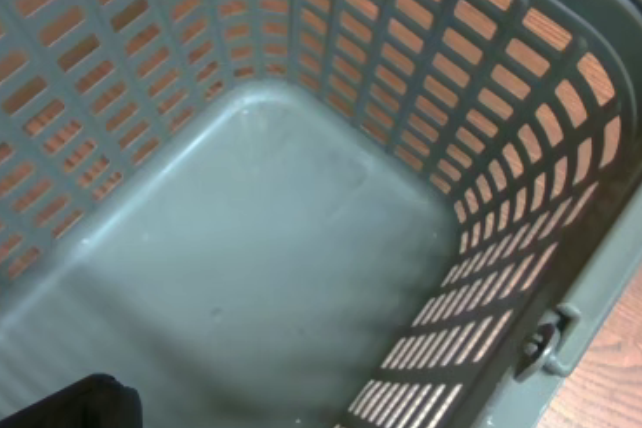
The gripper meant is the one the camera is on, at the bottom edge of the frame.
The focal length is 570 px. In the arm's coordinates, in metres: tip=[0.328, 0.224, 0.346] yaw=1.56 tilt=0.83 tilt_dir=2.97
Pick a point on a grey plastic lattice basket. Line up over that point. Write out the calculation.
Grey plastic lattice basket: pixel (319, 119)
Spot straight below the gripper: (315, 417)
Error right in the picture ≈ -0.012 m
Error up in the picture ≈ 0.238 m
Picture right, in the arm's axes = (cos(yaw), sin(yaw)) = (cos(1.56), sin(1.56)) = (0.011, 1.000)
Picture up, in the arm's axes = (-sin(yaw), cos(yaw)) = (-1.000, 0.011)
Move = error right × picture right + error up × picture up = -0.012 × (0.011, 1.000) + 0.238 × (-1.000, 0.011) = (-0.238, -0.009) m
Goal = tip + move = (0.328, 0.224) + (-0.238, -0.009) = (0.090, 0.215) m
Length of the move = √((-0.238)² + (-0.009)²) = 0.238 m
Lined up before the move (within 0.02 m)? 0.238 ≥ 0.02, so no
